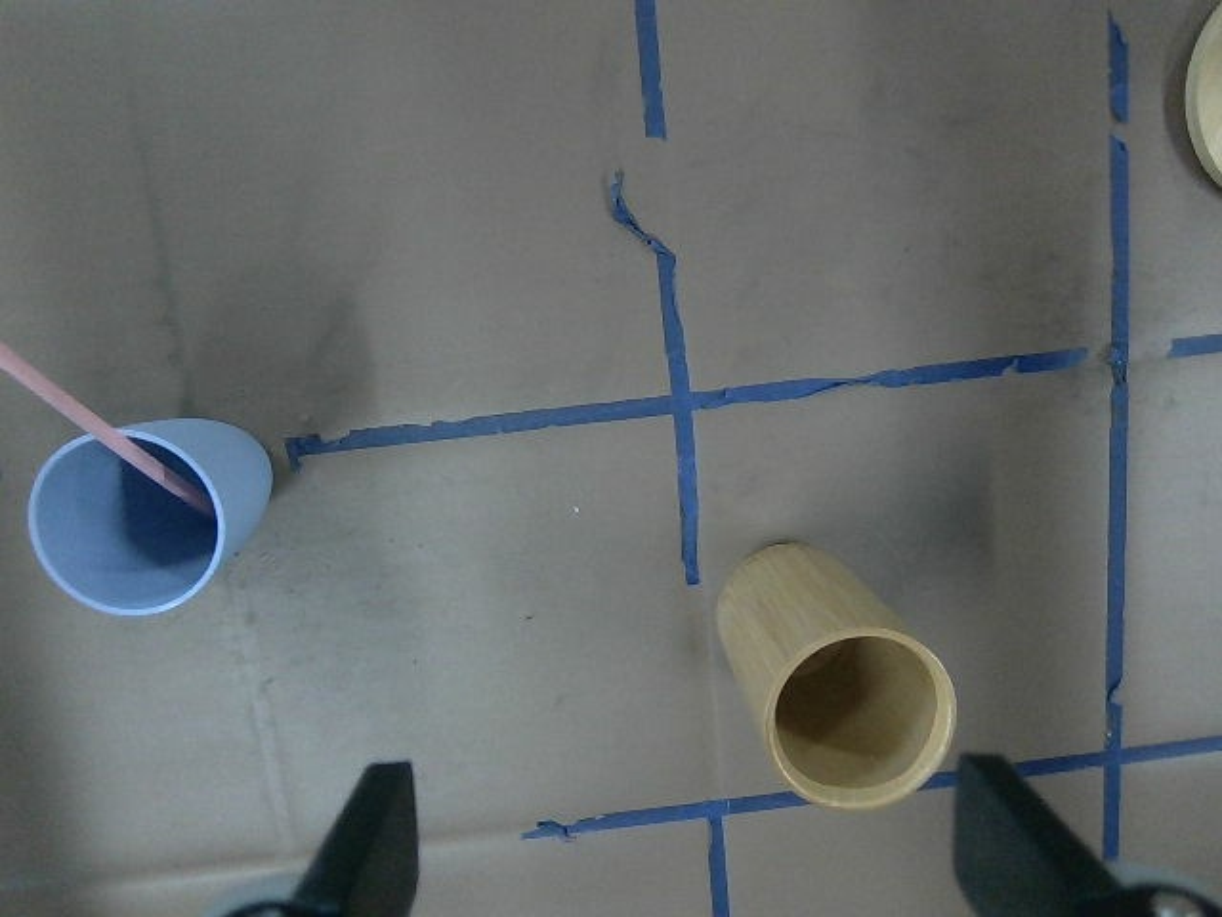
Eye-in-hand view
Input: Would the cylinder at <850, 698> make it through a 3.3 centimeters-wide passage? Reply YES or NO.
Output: NO
